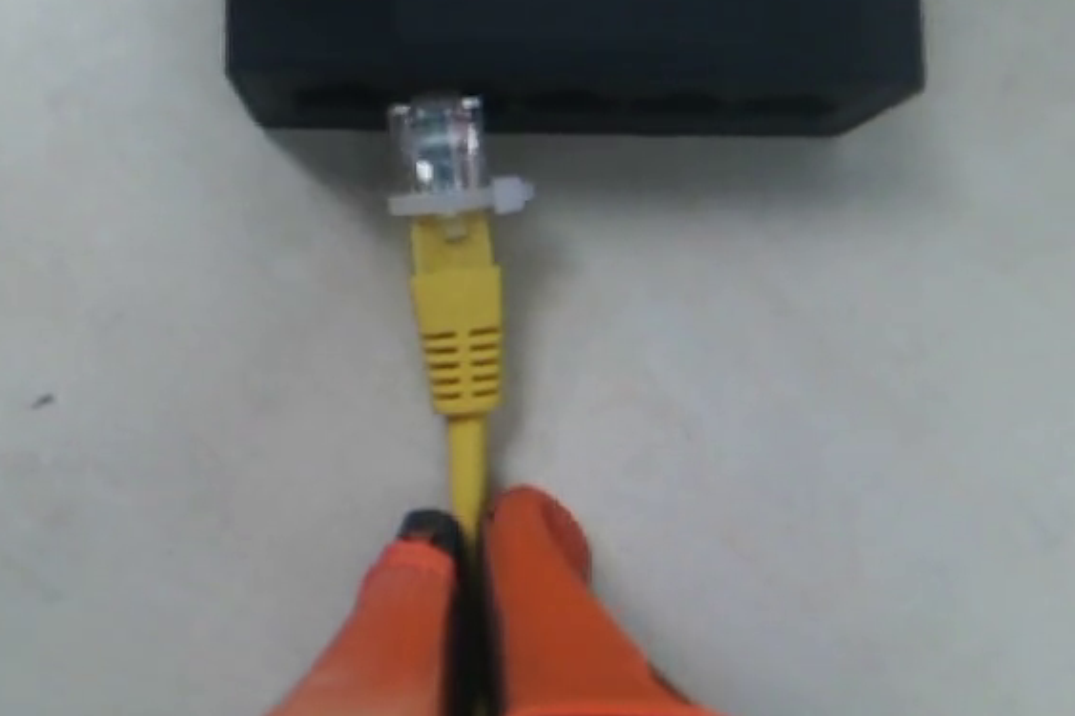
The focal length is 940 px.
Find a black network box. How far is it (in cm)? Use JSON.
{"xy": [617, 23], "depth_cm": 10.9}
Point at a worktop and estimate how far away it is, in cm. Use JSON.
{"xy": [65, 388], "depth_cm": 12.6}
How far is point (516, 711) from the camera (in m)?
0.073
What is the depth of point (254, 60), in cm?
10.7
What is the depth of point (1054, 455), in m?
0.133
